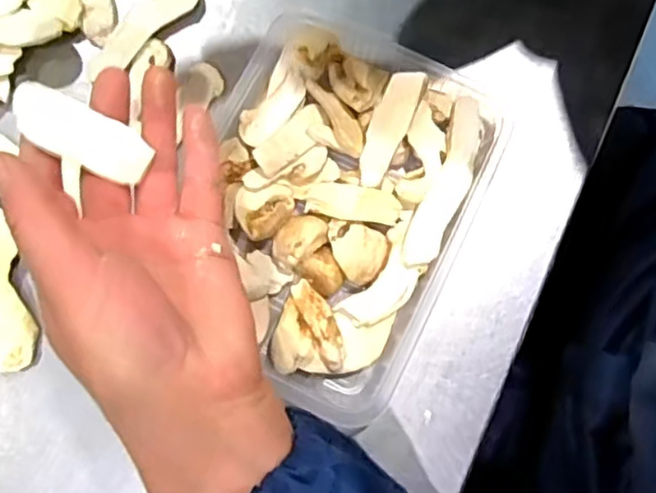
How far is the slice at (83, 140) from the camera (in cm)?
26.5
